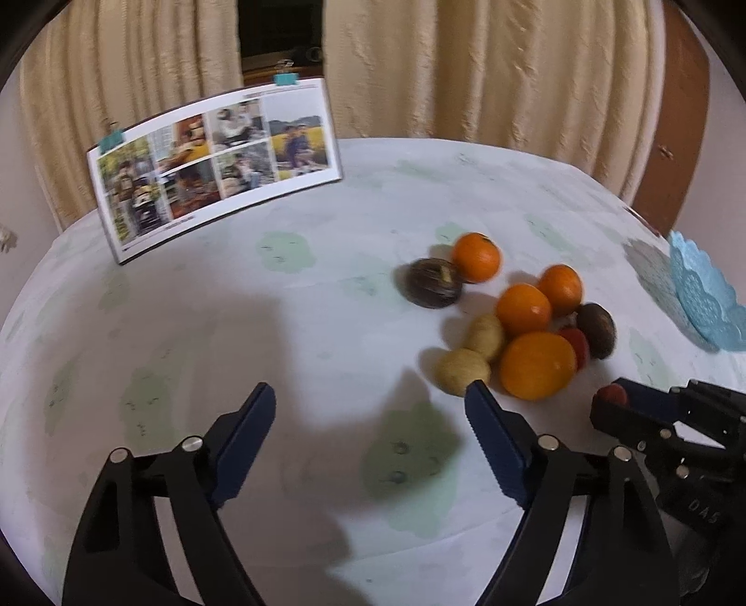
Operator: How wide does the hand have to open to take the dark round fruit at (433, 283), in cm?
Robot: 3.9 cm
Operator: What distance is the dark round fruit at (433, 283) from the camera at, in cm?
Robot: 18.1 cm
